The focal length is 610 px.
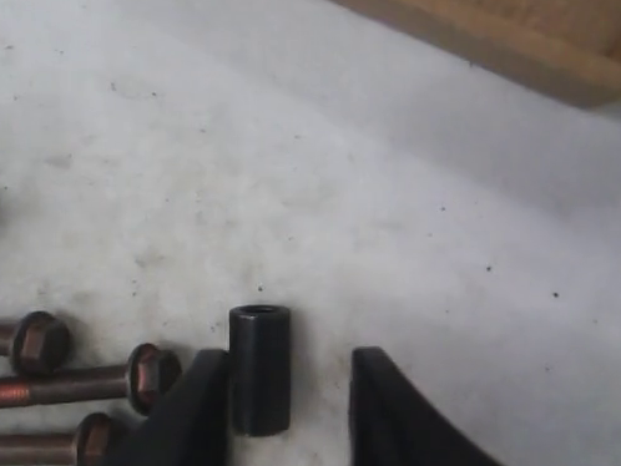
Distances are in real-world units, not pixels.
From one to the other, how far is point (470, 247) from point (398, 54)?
60 millimetres

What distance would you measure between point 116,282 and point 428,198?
101 millimetres

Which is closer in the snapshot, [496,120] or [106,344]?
[496,120]

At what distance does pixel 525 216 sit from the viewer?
0.174m

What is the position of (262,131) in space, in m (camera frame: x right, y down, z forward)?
(-0.015, -0.031, 0.185)

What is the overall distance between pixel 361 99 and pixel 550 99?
52 millimetres

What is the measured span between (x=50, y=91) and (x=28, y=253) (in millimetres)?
53

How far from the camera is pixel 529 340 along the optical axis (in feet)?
0.574

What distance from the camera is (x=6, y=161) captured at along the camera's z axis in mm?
198

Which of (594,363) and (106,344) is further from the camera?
(106,344)

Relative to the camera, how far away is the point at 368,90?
179 mm

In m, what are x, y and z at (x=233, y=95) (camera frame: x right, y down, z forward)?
(-0.024, -0.042, 0.186)

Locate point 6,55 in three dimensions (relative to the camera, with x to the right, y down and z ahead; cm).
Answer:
(-9.9, -5.8, 19.7)

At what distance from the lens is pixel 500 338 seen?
0.578ft

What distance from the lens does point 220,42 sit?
0.610ft

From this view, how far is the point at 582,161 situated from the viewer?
6.74 inches

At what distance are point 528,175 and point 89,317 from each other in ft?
0.462

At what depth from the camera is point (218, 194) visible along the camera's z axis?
18.7cm

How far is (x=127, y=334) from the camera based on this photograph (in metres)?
0.193

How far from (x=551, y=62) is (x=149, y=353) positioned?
132mm

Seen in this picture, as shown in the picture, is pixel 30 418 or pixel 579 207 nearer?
pixel 579 207
